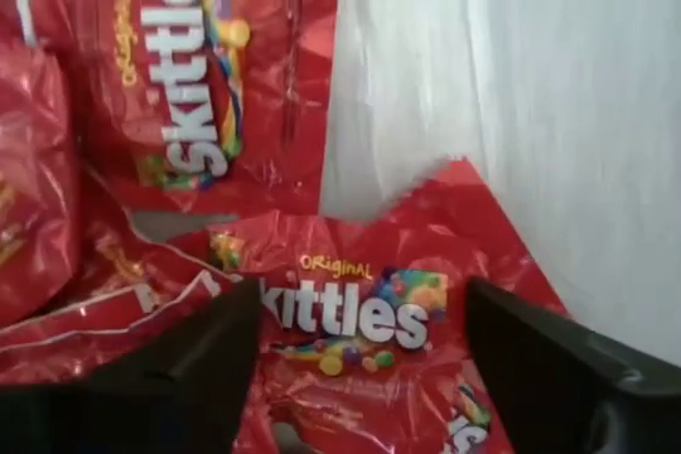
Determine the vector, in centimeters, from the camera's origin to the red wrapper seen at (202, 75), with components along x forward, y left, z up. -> 9.7, 3.1, 3.7
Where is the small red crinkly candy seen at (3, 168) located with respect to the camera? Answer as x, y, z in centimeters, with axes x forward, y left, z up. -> 9.2, 7.4, 1.4
